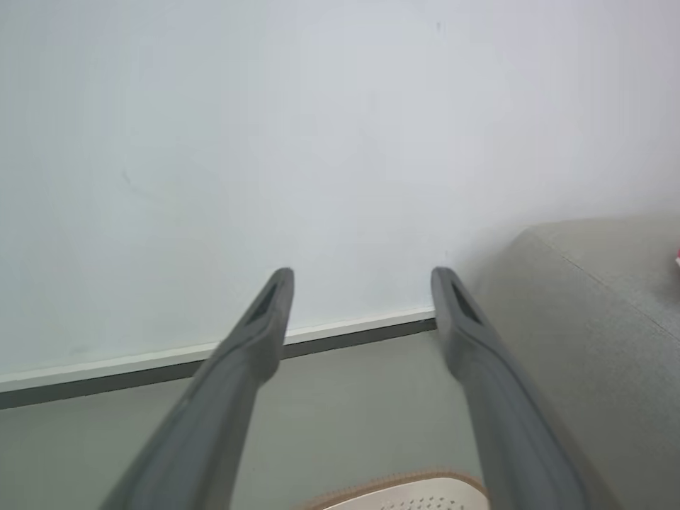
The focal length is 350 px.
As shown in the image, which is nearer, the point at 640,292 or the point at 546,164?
the point at 640,292

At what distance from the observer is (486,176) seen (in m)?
0.596

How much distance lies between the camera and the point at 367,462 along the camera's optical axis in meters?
0.498

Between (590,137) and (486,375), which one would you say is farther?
(590,137)

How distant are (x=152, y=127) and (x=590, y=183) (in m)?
0.787

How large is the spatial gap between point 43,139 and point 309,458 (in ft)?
1.704

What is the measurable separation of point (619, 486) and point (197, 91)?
683 millimetres

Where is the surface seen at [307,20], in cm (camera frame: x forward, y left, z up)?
(40.4, 3.7, 26.9)

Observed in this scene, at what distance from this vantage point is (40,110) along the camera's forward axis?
36.8 centimetres

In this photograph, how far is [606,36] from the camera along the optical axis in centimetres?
52.6

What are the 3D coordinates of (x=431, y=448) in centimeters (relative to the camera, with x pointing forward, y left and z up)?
(52.7, -14.7, -30.9)

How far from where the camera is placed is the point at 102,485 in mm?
432

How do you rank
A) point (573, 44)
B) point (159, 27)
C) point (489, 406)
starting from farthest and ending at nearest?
1. point (573, 44)
2. point (159, 27)
3. point (489, 406)

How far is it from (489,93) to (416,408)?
52.9 centimetres

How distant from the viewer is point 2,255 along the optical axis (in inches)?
16.53

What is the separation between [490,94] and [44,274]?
669 mm

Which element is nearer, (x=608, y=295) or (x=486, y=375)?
(x=486, y=375)

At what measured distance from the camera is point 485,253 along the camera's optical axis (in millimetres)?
696

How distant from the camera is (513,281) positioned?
539 millimetres

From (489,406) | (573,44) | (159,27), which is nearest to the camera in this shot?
(489,406)

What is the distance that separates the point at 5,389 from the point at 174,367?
22.6 centimetres

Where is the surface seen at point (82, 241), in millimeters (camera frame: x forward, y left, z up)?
(443, 324, 17)

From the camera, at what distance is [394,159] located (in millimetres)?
525
